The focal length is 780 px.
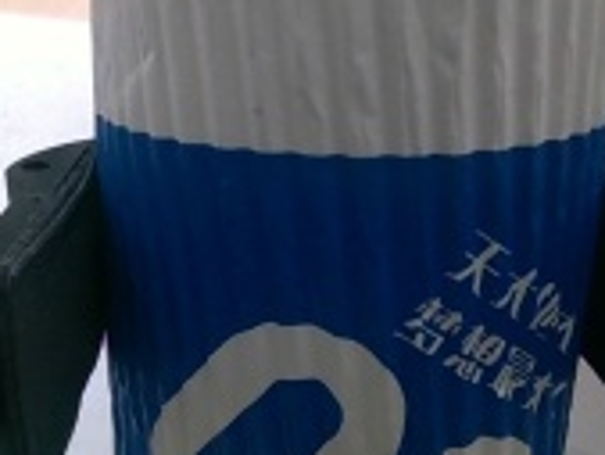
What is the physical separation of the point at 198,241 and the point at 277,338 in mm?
12

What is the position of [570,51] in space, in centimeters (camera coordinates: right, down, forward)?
(2.5, -1.6, 7.2)

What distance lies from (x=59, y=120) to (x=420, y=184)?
34.7cm

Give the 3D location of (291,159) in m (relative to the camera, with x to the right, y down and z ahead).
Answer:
(-0.001, -0.006, 0.069)

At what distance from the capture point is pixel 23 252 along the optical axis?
0.072 meters

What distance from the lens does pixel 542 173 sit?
75 millimetres

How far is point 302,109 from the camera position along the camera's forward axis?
2.65 inches

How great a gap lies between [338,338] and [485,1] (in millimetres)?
33

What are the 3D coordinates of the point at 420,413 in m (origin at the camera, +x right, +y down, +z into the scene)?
(0.011, 0.018, 0.077)

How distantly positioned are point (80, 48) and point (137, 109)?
0.409 meters

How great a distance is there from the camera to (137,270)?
0.267 ft

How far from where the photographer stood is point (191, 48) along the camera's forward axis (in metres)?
0.069

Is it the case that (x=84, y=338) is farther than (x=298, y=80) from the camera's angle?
Yes

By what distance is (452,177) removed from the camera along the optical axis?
2.75 inches

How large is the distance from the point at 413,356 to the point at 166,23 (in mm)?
39

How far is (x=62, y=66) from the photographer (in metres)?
0.435

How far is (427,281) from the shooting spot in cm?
7.3

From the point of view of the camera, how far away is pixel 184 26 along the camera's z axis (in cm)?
6.9
